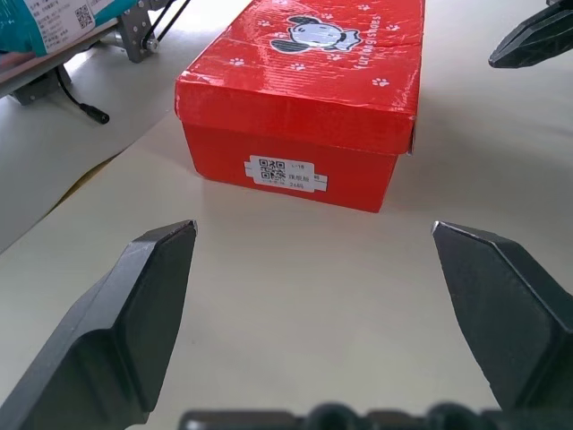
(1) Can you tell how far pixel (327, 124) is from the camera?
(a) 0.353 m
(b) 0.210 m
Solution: (b)
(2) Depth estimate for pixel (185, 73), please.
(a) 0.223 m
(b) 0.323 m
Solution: (a)
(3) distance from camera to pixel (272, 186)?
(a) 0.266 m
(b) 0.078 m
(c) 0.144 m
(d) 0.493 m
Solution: (a)
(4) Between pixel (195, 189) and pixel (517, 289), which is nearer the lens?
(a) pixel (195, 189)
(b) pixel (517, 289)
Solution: (b)
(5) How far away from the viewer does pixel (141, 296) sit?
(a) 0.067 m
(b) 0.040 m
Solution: (a)
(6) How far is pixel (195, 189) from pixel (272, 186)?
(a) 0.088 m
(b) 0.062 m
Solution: (b)
